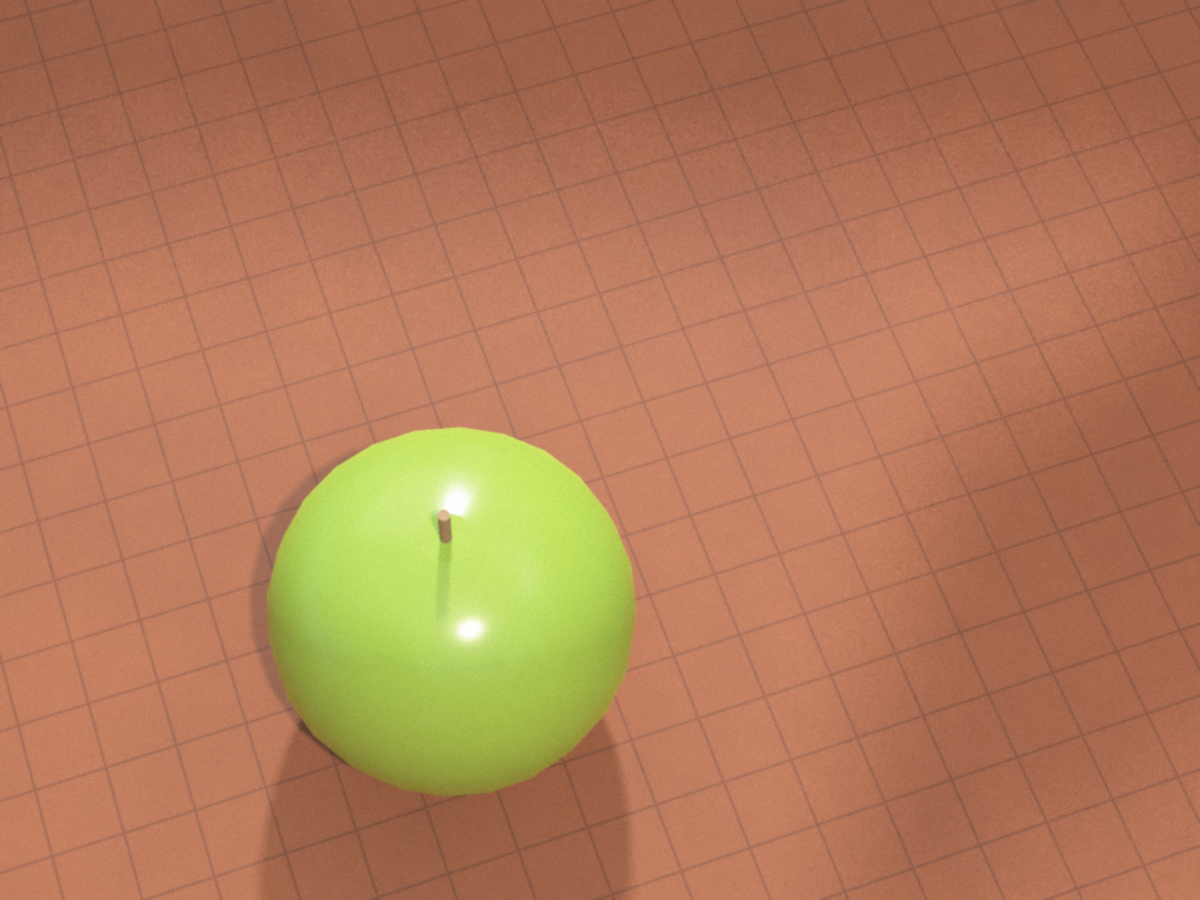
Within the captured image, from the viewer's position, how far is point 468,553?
473mm

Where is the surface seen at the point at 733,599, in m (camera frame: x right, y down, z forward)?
(0.030, 0.034, 0.546)

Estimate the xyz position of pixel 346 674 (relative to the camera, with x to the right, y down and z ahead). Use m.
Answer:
(-0.049, 0.044, 0.475)

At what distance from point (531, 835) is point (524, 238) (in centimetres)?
15.1

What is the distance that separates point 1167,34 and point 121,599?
0.978ft

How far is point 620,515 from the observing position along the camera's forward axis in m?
0.56

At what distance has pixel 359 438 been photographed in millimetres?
563

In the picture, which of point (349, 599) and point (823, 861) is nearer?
point (349, 599)

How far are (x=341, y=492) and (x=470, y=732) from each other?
55 mm

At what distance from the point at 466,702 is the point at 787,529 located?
0.367 ft

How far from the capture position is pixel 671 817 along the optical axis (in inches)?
20.57

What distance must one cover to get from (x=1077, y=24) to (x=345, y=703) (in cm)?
27.5

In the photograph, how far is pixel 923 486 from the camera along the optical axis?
1.838 feet

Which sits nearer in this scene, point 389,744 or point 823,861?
point 389,744

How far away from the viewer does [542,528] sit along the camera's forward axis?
1.575 ft

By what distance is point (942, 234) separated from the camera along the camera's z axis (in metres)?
0.59

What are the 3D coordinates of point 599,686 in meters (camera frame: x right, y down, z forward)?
(0.000, 0.047, 0.488)

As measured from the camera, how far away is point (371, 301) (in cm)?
58.1

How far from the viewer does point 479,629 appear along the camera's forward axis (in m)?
0.47

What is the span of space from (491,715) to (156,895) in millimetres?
92
